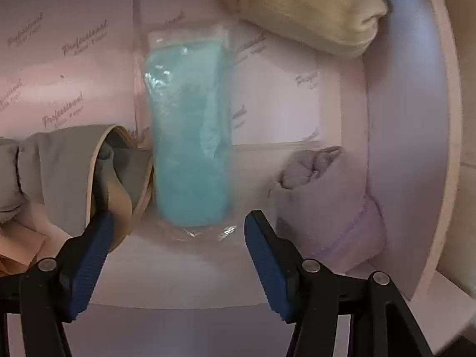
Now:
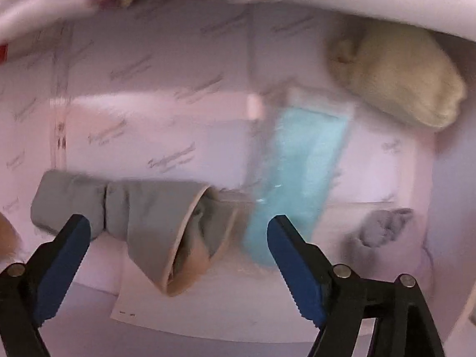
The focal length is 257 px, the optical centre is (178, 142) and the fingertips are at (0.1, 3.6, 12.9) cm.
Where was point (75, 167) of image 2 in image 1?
out of view
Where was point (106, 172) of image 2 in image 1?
[11, 135]
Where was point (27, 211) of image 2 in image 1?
out of view
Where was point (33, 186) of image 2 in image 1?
out of view
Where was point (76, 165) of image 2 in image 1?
out of view
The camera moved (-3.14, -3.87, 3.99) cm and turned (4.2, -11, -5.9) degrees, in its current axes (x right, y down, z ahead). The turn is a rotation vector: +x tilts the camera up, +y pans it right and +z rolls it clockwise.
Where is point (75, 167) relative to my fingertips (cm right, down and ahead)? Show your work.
Same point in image 1: out of view, so can't triangulate
Estimated depth ≈ 25.3 cm
Right of the camera ≈ -10.8 cm
Down from the camera ≈ 2.7 cm
From the fingertips = (right, down, depth) - fingertips = (-10.8, 2.7, 25.3) - (0.1, 3.6, 12.9) = (-10.9, -0.9, 12.4) cm
Is that point where the fingertips would close? no
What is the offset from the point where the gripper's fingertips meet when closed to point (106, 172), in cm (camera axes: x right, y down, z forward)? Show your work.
Same point in image 1: (11, 135)
Lens distortion: too large to triangulate
Estimated depth ≈ 24.4 cm
Right of the camera ≈ -7.0 cm
Down from the camera ≈ 3.0 cm
From the fingertips = (right, down, depth) - fingertips = (-7.0, 3.0, 24.4) - (0.1, 3.6, 12.9) = (-7.1, -0.6, 11.5) cm
Is that point where the fingertips would close? no
